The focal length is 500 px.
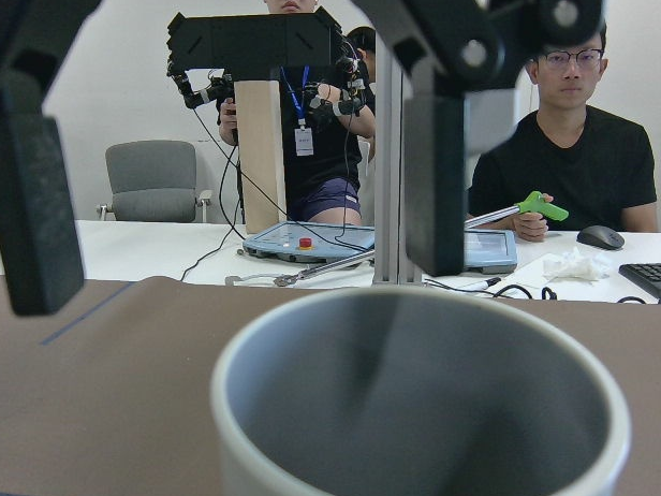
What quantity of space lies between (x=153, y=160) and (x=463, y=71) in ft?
8.629

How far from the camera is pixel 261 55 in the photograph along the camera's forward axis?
3.939 feet

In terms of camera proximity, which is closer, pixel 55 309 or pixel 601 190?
pixel 55 309

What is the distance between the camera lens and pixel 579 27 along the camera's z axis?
0.101 m

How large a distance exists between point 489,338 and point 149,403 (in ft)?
1.327

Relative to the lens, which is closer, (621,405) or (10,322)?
(621,405)

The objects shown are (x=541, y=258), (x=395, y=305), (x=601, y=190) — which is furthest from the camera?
(x=601, y=190)

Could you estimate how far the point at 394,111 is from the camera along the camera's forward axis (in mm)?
574

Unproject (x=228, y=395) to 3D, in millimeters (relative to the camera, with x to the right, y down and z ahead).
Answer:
(-22, 32, 109)

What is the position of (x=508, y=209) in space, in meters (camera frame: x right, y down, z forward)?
(0.423, -0.091, 1.178)

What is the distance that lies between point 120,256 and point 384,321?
3.842 ft

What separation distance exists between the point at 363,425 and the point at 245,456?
6.7cm

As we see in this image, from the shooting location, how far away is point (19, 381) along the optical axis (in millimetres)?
501

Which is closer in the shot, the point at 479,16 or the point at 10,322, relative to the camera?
the point at 479,16

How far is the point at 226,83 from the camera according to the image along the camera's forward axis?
51.10 inches

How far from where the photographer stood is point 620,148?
1318 millimetres

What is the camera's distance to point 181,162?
2554 mm

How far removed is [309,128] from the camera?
159.0cm

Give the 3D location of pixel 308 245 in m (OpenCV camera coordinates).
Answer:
(-0.049, -0.006, 1.098)

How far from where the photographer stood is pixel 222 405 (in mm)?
104

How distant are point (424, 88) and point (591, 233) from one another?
122.7 centimetres

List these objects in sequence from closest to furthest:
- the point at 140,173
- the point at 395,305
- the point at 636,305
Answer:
1. the point at 395,305
2. the point at 636,305
3. the point at 140,173

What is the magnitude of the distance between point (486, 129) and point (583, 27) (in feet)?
0.090
